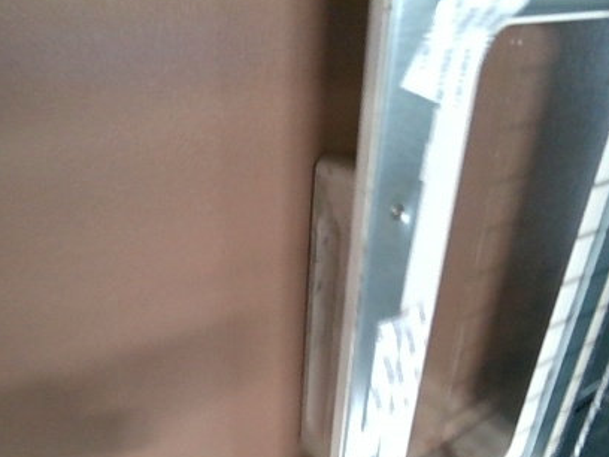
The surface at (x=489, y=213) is 0.000 m above the tabletop.
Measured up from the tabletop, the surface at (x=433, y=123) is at 0.031 m.
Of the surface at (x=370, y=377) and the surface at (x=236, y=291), the surface at (x=236, y=291) is lower.
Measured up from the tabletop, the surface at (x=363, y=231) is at 0.029 m.
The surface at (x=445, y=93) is 0.031 m above the tabletop.
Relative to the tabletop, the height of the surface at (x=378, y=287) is 0.031 m.
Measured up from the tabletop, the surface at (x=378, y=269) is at 0.031 m.
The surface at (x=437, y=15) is 0.031 m above the tabletop.
